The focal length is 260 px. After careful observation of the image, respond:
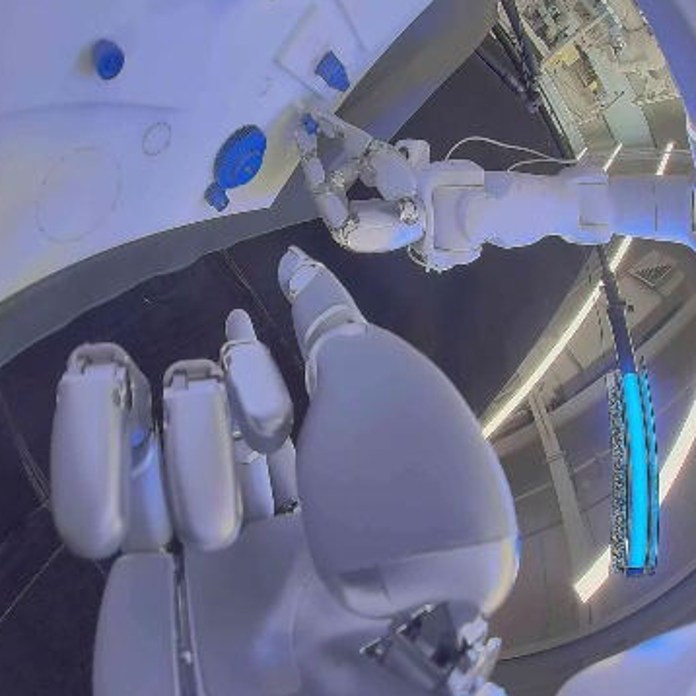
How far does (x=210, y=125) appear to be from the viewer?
16.7 cm

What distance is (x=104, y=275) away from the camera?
0.577 ft

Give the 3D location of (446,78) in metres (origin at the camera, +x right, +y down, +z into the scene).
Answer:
(0.274, -0.565, 0.534)

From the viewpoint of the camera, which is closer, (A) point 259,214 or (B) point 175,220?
(B) point 175,220

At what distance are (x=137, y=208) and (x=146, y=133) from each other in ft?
0.205

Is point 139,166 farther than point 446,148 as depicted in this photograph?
No

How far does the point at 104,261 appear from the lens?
165 millimetres

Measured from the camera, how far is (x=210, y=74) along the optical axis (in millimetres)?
129

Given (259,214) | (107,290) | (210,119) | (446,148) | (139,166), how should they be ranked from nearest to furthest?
(139,166) < (210,119) < (107,290) < (259,214) < (446,148)

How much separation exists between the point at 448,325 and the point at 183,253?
974 millimetres

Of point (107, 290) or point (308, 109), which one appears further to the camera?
point (308, 109)

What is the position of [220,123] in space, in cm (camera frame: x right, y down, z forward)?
(-10.4, -15.5, 17.5)

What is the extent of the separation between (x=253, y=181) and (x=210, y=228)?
0.075m

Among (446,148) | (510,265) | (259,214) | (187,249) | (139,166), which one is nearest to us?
(139,166)

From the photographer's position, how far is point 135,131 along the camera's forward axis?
4.39 inches

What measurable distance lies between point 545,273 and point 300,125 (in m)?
1.079

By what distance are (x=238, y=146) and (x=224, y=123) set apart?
25mm

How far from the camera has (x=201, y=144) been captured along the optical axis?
17.6cm

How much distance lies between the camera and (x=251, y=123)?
0.208 meters

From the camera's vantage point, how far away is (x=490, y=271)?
37.12 inches

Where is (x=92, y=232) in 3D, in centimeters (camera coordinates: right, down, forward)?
(-19.3, -7.4, 13.2)

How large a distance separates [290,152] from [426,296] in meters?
0.776

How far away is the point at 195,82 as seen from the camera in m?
0.124
